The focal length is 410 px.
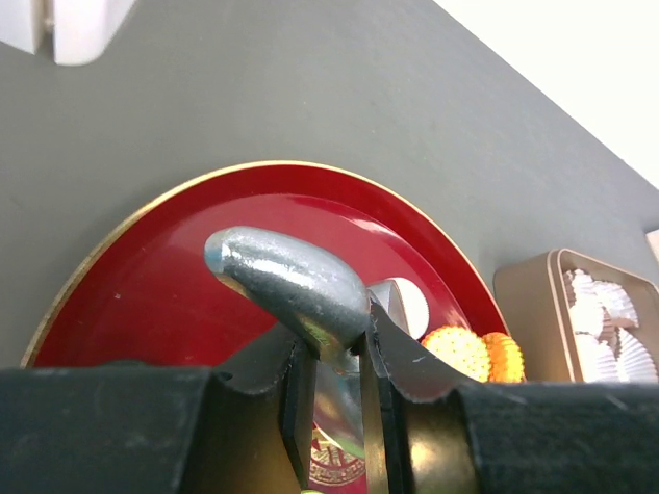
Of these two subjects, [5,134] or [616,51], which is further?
[616,51]

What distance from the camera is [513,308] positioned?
1.099 ft

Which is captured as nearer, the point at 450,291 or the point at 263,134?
the point at 263,134

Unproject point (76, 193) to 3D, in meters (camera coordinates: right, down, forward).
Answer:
(-0.127, -0.027, 0.204)

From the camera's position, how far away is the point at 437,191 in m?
0.362

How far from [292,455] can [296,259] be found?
1.54 inches

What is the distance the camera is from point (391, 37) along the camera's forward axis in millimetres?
411

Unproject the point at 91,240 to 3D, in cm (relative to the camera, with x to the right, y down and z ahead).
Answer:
(-11.8, -0.3, 20.1)

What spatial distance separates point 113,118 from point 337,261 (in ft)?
0.634

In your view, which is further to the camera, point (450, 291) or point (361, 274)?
point (450, 291)

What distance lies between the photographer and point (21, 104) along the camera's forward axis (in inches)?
8.08

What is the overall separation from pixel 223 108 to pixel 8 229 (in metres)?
0.142

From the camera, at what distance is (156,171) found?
0.231m

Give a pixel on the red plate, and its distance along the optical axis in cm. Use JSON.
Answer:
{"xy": [142, 279], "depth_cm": 20.4}

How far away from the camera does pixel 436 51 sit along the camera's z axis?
0.451 meters

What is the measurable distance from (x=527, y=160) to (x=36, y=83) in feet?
1.539

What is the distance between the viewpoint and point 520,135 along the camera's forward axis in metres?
0.488

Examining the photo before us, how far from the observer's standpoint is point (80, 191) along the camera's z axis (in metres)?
0.206
